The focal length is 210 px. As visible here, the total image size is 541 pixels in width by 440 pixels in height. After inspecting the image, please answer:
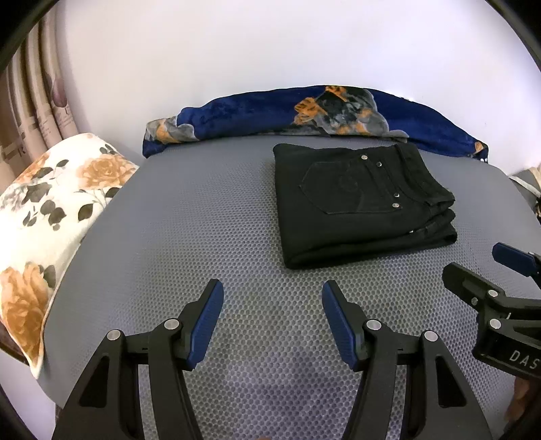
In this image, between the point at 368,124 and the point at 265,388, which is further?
the point at 368,124

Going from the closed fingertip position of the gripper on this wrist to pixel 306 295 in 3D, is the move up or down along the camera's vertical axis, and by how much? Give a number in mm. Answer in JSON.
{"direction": "down", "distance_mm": 34}

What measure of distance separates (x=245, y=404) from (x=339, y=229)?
0.200 m

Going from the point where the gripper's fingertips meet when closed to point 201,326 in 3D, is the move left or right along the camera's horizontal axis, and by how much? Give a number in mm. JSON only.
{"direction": "left", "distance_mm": 29}

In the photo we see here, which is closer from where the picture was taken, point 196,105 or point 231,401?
point 231,401

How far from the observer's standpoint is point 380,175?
272 mm

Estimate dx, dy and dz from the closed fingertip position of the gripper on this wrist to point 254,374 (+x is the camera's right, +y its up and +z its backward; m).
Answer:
(-0.014, -0.096, -0.022)

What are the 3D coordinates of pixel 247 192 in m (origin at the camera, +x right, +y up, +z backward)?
(-0.036, 0.056, -0.323)

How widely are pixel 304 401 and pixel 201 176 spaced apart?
14.97 inches

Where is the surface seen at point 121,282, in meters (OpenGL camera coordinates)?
(-0.205, -0.075, -0.226)

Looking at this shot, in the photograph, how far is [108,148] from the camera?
1.566 ft

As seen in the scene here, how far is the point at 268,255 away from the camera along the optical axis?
23.9 cm

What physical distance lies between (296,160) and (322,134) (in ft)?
0.633

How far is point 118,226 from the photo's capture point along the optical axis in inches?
12.03

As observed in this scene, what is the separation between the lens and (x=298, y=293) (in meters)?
0.204

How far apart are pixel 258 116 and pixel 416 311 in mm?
459

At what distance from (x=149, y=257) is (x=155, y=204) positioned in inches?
4.86

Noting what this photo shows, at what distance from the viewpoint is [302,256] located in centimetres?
21.0

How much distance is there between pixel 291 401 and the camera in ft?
0.430

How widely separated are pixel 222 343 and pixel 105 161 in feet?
1.896

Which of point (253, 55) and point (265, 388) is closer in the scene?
point (265, 388)

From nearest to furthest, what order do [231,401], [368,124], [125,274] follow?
[231,401] → [125,274] → [368,124]

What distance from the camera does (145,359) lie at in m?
0.060

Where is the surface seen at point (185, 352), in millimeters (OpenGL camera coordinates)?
(-31, -46, -62)

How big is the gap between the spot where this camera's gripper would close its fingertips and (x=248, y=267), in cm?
10.4

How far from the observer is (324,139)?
0.435 m

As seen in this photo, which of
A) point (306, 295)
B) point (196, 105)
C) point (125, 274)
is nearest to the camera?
point (306, 295)
